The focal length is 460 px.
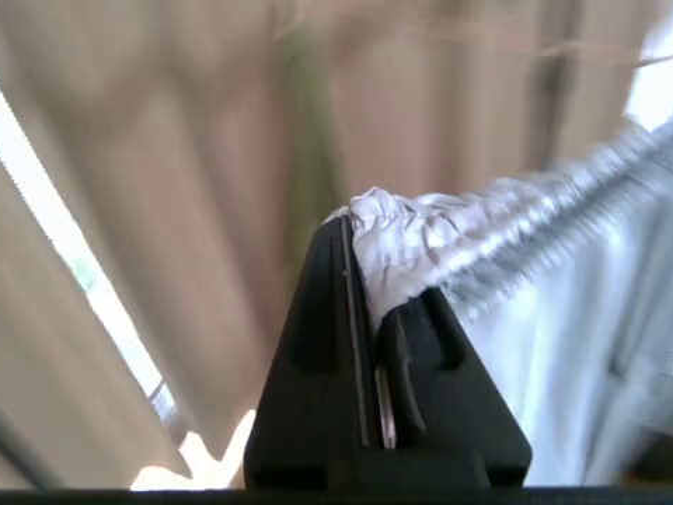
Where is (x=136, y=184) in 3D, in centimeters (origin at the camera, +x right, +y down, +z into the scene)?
(-25.0, -8.5, 56.2)

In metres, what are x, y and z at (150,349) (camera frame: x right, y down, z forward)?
(-0.283, 0.148, 0.686)

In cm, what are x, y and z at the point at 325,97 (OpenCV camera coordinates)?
(-1.6, -23.1, 67.7)

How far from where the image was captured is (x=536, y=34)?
2.627 ft

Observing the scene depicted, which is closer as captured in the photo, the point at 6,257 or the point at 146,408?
the point at 6,257

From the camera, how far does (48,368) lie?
2.026 feet

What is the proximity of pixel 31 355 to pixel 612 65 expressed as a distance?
3.762 ft

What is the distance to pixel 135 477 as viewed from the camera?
792mm

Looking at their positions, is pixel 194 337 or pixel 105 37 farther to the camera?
pixel 194 337

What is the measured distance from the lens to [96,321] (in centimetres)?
61.3

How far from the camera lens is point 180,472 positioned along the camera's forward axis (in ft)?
2.743

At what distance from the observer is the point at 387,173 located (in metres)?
0.792

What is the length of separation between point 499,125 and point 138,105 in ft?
2.102

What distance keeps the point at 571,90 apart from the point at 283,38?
24.45 inches

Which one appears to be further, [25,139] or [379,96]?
[379,96]

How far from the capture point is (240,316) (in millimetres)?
751

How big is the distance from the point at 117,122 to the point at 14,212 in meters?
0.153

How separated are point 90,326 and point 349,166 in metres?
0.453

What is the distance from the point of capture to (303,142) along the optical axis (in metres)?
0.683

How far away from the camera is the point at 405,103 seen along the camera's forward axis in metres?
0.745

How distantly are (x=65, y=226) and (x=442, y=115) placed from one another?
0.605 metres
